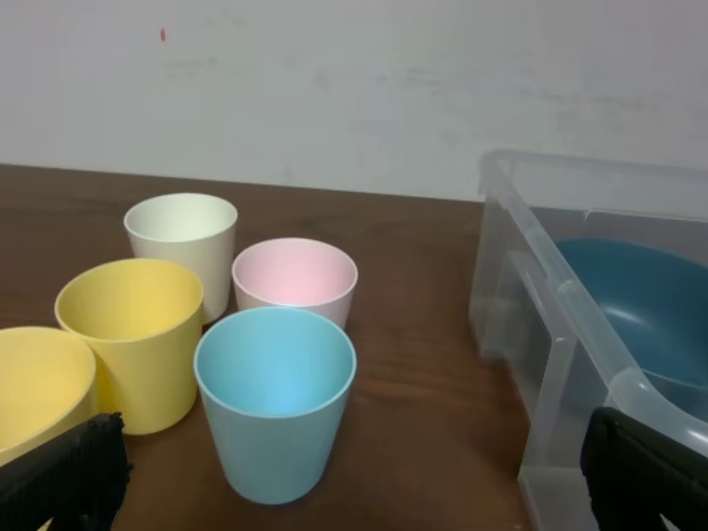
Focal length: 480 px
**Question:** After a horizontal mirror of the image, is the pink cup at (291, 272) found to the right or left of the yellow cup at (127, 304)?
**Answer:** left

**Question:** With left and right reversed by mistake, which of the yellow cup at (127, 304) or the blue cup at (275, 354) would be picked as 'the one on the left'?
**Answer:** the blue cup

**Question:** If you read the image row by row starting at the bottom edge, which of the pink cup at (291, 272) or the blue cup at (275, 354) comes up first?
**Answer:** the blue cup

